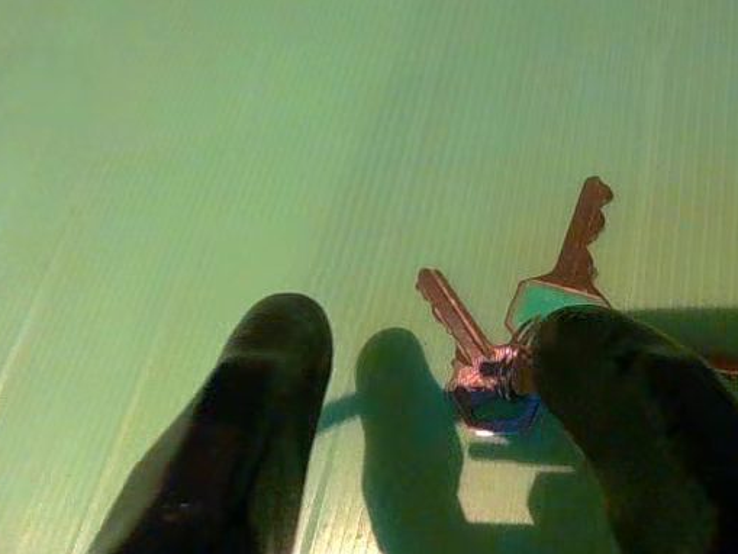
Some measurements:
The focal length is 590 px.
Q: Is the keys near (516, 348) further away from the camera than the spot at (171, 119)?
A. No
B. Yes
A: A
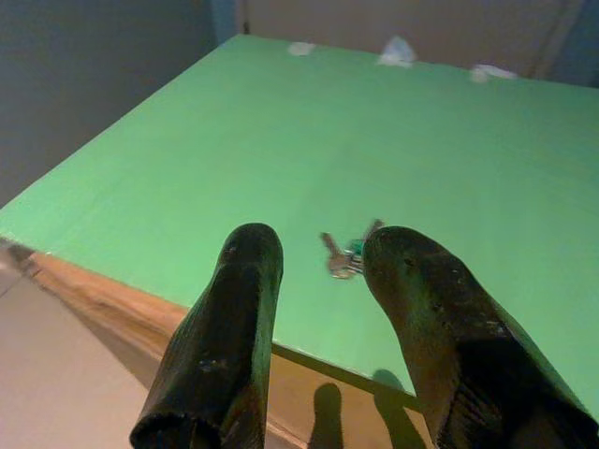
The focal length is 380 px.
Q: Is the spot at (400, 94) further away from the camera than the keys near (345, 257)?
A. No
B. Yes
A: B
